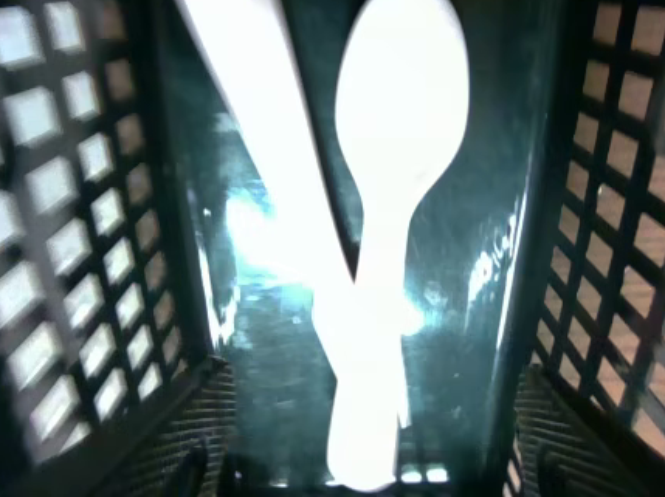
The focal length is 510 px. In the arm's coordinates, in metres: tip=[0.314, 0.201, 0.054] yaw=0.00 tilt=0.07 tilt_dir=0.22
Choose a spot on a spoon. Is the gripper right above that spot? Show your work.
Spoon: at (402, 95)
Where the gripper would land: (359, 262)
Offset right in the picture ≈ 0.010 m
Offset up in the picture ≈ 0.049 m
Picture right, in the arm's axes = (cos(yaw), sin(yaw)) = (cos(0.00), sin(0.00)) = (1.000, 0.000)
Picture up, in the arm's axes = (-sin(yaw), cos(yaw)) = (0.000, 1.000)
Move = offset right × picture right + offset up × picture up = 0.010 × (1.000, 0.000) + 0.049 × (0.000, 1.000) = (0.010, 0.049) m
Target = tip + move = (0.314, 0.201) + (0.010, 0.049) = (0.324, 0.250) m
Length of the move = √(0.010² + 0.049²) = 0.050 m
Lined up (within 0.02 m)? 0.050 ≥ 0.02, so no
